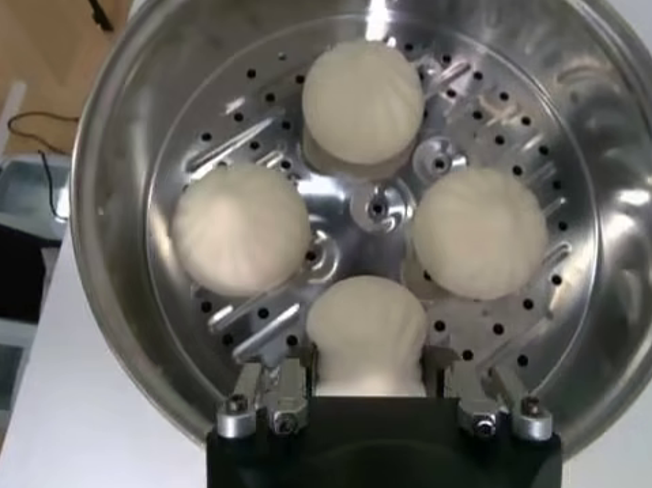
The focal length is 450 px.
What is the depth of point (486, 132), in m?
0.293
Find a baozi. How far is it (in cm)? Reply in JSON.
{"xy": [369, 332], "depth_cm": 22.9}
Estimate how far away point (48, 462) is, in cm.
36.9
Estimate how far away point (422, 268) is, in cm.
27.1
